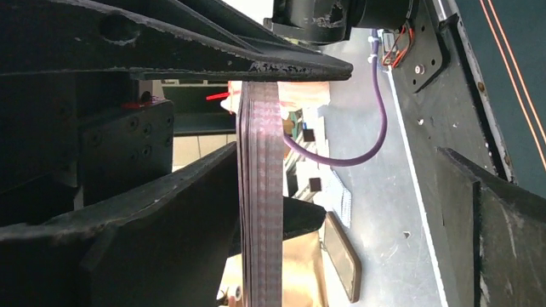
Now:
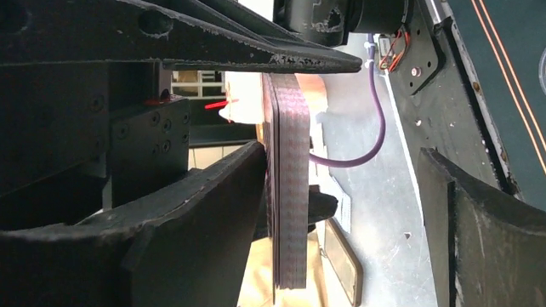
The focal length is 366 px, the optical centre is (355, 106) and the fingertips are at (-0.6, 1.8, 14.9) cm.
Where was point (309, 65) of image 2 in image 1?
[293, 72]
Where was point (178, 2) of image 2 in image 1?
[155, 3]
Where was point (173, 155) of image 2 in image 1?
[154, 159]
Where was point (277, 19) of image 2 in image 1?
[277, 12]
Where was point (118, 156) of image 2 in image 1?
[91, 164]
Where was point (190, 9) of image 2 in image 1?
[167, 10]
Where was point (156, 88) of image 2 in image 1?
[136, 90]
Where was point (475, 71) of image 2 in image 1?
[481, 71]
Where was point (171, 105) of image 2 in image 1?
[152, 109]
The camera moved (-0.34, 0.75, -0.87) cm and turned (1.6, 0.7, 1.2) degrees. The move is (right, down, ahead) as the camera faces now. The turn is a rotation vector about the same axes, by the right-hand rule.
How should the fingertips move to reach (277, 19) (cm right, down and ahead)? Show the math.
In image 1: (277, 12)
Lens distortion: small
Without the rotation = (277, 12) rotated by (-1.6, -0.7, -1.2) degrees = (271, 24)
Shift in x = 271 − 277 = -6 px, too small to triangulate
Depth by eye ≈ 35.3 cm
Right of the camera = (x − centre x) × depth / focal length = (277 − 355) × 35.3 / 366 = -7.5 cm
Down from the camera = (y − centre y) × depth / focal length = (19 − 106) × 35.3 / 366 = -8.4 cm
From the fingertips = (right, down, depth) − fingertips = (-7.5, -8.4, 35.3) − (-0.6, 1.8, 14.9) = (-6.9, -10.2, 20.4) cm
Between the fingers? no
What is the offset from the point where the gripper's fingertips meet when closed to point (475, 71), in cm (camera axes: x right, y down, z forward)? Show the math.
In image 1: (481, 71)
Lens distortion: small
Without the rotation = (481, 71) rotated by (-1.6, -0.7, -1.2) degrees = (475, 79)
Shift in y = 79 − 71 = 8 px, too small to triangulate
Depth by eye ≈ 31.6 cm
Right of the camera = (x − centre x) × depth / focal length = (475 − 355) × 31.6 / 366 = 10.4 cm
Down from the camera = (y − centre y) × depth / focal length = (71 − 106) × 31.6 / 366 = -3.0 cm
From the fingertips = (right, down, depth) − fingertips = (10.4, -3.0, 31.6) − (-0.6, 1.8, 14.9) = (11.0, -4.8, 16.7) cm
Between the fingers? no
